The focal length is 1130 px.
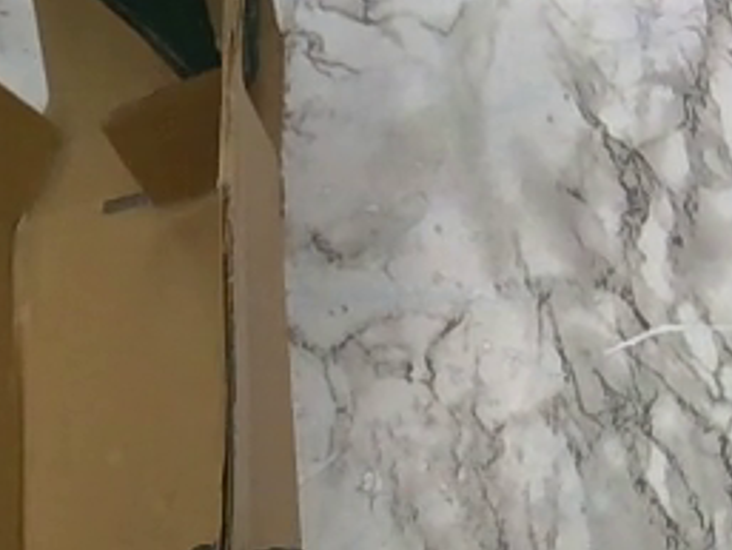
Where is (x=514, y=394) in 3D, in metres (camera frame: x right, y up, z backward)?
(0.045, -0.037, -0.344)

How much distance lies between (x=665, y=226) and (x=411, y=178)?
84 millimetres

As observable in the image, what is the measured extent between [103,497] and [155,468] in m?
0.018

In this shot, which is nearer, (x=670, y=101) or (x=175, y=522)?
(x=175, y=522)

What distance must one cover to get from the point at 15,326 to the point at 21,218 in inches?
1.50

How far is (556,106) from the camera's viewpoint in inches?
15.84

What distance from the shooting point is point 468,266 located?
1.213 ft

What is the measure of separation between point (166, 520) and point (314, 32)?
202 millimetres

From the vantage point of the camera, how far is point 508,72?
412 millimetres

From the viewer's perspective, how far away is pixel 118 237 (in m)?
0.351

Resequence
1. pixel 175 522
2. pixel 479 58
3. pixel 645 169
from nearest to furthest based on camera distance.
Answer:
pixel 175 522 < pixel 645 169 < pixel 479 58

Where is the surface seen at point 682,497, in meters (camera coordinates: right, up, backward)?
(0.091, -0.064, -0.323)

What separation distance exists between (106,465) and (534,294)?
144 mm

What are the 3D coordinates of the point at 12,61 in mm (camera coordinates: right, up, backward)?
(-135, 81, -433)

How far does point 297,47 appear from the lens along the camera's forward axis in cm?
42.6

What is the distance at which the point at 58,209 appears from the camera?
0.361 meters

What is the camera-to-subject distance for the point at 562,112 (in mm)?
401

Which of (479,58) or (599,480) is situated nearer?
(599,480)

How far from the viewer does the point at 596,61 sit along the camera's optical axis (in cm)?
41.2

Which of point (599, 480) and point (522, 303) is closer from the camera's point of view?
point (599, 480)

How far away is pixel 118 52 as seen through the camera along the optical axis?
1.234 ft

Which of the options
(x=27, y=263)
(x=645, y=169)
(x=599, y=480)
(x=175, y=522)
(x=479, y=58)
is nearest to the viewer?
(x=175, y=522)

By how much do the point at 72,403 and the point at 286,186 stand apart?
0.109 meters
